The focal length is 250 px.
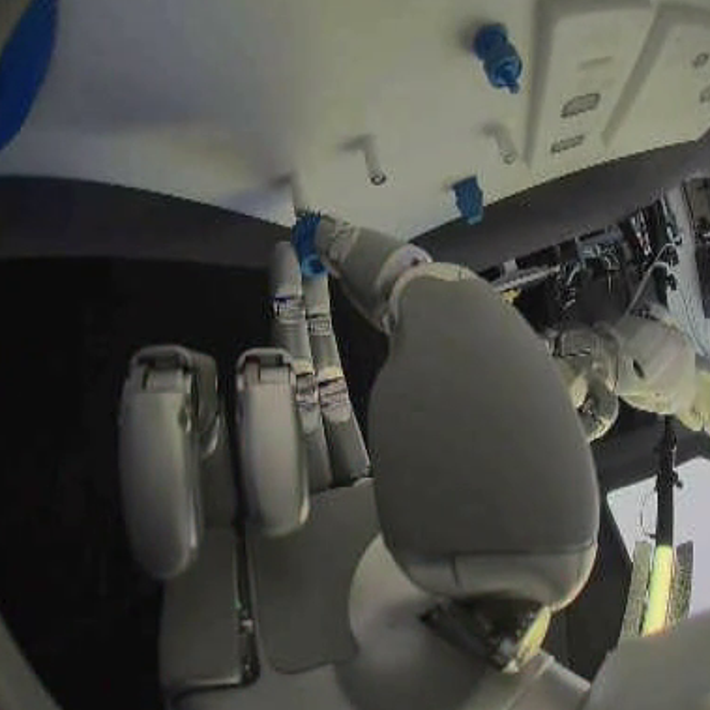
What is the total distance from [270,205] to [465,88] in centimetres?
11.4

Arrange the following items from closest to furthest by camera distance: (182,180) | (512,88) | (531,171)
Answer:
(512,88), (182,180), (531,171)

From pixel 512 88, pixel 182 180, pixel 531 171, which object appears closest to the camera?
pixel 512 88

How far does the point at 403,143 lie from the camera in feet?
0.360

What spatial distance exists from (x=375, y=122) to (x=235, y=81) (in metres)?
0.062

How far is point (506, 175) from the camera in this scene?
15.1 cm

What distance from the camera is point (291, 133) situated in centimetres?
8.9

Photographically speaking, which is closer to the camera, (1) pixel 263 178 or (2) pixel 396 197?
(1) pixel 263 178

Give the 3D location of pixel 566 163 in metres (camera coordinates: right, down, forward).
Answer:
(0.166, -0.120, 0.130)

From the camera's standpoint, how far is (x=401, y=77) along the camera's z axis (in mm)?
72

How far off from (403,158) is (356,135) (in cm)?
3.5

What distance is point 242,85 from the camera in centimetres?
6.0

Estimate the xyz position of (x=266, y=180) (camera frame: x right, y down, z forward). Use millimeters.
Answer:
(-46, -71, 112)

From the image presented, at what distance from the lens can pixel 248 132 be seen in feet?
0.264

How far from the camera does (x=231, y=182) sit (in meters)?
0.105

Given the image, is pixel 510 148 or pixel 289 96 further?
pixel 510 148

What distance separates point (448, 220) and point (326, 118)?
17.1cm

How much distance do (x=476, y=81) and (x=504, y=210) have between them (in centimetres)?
18.4

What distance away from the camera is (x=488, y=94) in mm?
80

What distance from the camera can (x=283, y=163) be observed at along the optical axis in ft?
0.345

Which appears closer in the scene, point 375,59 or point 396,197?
point 375,59

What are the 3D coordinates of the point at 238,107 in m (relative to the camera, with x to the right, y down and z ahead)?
(-0.044, -0.071, 0.068)

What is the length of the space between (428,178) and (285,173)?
93 mm
